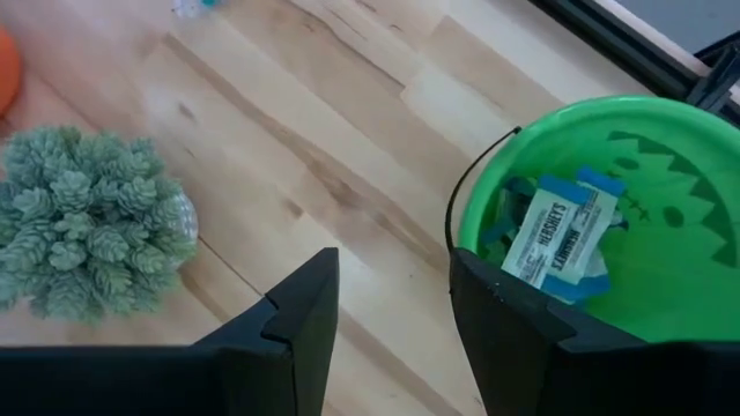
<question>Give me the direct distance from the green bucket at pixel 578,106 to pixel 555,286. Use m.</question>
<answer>The Euclidean distance from the green bucket at pixel 578,106 to pixel 555,286 measures 0.131 m.</answer>
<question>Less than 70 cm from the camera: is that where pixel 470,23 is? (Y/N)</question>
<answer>Y</answer>
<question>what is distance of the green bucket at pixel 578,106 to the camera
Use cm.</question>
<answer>The camera is separated from the green bucket at pixel 578,106 by 19.4 cm.</answer>
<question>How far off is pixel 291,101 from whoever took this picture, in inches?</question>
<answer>In this image, the depth of pixel 291,101 is roughly 13.8 in.</answer>
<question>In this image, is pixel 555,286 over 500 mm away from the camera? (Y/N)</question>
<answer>N</answer>
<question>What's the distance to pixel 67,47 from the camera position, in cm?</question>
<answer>Seen from the camera, pixel 67,47 lies at a depth of 37.9 cm.</answer>
